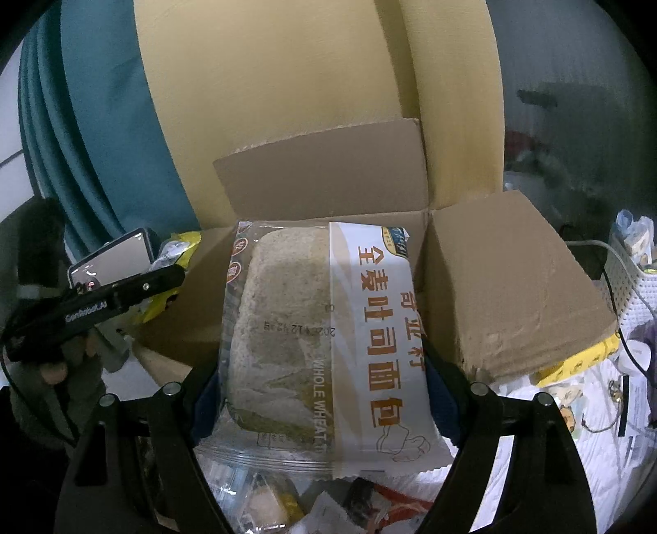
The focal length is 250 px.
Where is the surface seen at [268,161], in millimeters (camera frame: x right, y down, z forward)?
(-69, -131, 281)

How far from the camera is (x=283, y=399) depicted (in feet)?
0.26

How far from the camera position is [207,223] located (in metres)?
0.38

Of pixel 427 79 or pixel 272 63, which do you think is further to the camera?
pixel 272 63

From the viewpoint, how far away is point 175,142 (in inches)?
11.12

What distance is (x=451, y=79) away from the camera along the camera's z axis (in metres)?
0.16

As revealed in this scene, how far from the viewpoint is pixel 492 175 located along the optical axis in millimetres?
213

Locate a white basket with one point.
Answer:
(636, 283)

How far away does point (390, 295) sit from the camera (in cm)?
10.2

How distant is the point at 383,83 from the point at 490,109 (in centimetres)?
13.2

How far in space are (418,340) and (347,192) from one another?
230 mm

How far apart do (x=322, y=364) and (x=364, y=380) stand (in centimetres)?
1.7

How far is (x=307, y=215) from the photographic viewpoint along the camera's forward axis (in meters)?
0.32

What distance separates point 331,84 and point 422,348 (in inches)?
11.84

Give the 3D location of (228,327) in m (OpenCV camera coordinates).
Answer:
(-0.040, 0.024, 0.096)

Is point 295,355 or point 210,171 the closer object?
point 295,355

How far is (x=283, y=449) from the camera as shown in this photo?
7.0 centimetres

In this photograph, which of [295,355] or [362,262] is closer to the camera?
[295,355]

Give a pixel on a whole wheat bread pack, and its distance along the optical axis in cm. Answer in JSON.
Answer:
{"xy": [320, 337], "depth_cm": 9.3}
